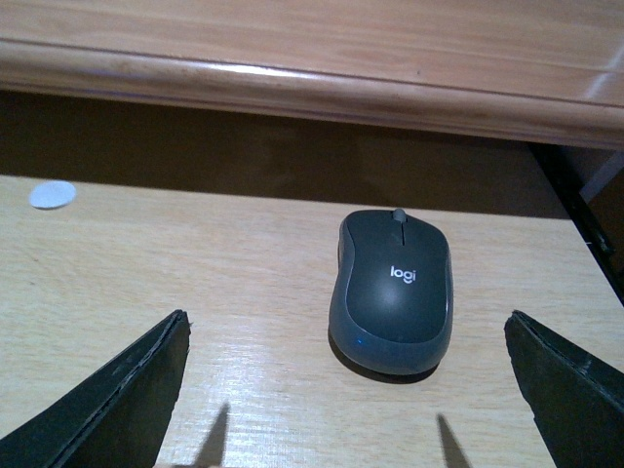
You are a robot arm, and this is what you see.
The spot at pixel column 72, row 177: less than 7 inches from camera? no
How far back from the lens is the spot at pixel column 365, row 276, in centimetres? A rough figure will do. 17 centimetres
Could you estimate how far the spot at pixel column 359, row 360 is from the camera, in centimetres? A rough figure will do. 16 centimetres
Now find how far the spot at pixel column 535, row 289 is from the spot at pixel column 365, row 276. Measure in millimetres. 111 millimetres
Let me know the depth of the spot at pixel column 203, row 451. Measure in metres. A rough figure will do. 0.14 metres
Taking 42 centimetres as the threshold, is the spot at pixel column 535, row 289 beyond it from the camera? no
